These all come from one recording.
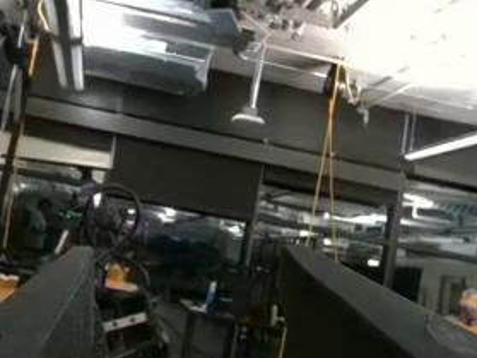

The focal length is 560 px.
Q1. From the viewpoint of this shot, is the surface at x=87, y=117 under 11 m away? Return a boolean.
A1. true

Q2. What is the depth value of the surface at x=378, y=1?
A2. approximately 3.74 m

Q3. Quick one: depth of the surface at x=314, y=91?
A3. approximately 5.15 m

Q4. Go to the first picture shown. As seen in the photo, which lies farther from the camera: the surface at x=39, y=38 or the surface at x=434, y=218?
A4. the surface at x=434, y=218

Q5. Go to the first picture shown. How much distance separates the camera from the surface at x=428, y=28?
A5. approximately 4.00 m

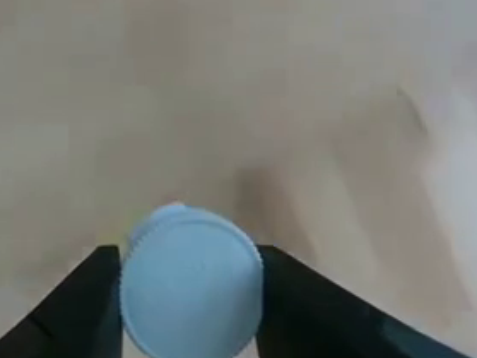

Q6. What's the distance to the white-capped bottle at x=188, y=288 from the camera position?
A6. approximately 0.10 m

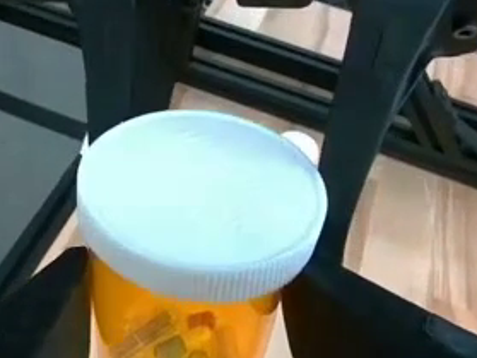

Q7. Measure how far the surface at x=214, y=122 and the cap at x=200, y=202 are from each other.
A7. approximately 0.02 m

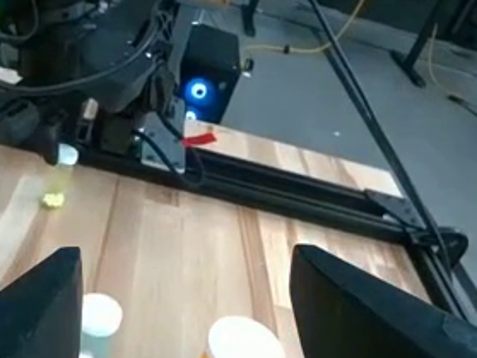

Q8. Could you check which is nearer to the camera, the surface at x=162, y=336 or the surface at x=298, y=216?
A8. the surface at x=162, y=336

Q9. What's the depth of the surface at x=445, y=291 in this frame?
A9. approximately 0.61 m

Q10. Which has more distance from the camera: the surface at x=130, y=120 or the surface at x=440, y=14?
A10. the surface at x=440, y=14

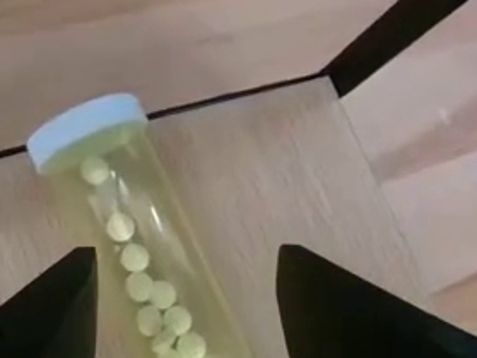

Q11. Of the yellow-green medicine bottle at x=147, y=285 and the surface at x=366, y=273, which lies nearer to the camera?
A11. the yellow-green medicine bottle at x=147, y=285

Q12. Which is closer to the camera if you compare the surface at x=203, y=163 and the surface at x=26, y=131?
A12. the surface at x=203, y=163

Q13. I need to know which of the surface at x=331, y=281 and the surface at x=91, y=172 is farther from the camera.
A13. the surface at x=91, y=172

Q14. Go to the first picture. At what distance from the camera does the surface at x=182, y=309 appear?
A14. approximately 4.32 m

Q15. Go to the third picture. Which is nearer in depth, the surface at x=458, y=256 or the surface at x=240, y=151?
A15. the surface at x=240, y=151

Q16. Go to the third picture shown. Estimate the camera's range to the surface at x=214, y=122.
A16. approximately 0.10 m

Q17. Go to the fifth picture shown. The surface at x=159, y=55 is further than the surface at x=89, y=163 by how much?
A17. approximately 0.08 m

